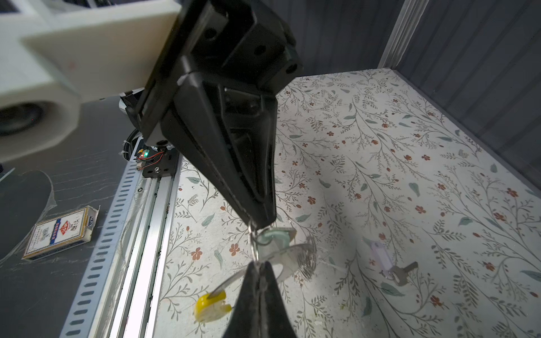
the loose key seen at column 399, row 273 depth (from camera) = 29.3 centimetres
nearer item, the point at column 314, row 284 vs the point at column 65, row 49 = the point at column 65, row 49
the point at column 343, row 134 z-depth = 48.7 centimetres
depth gap the point at column 419, row 77 vs the point at column 82, row 171 = 19.2 centimetres
the point at column 453, row 25 observed depth = 51.6 centimetres
